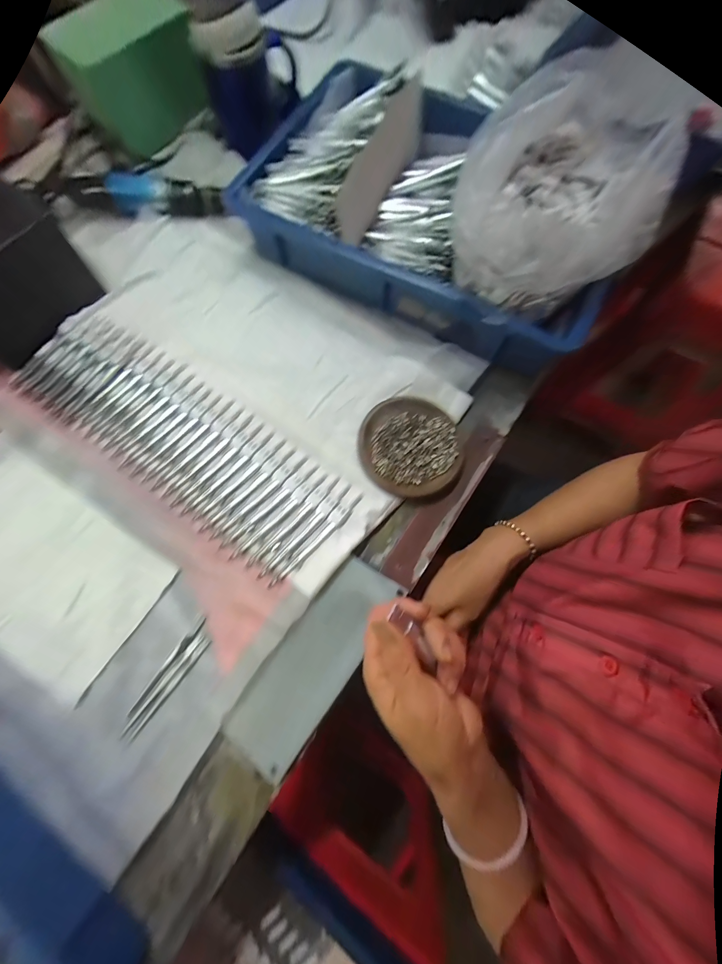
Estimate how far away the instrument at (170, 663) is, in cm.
31.9
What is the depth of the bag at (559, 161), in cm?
32.4
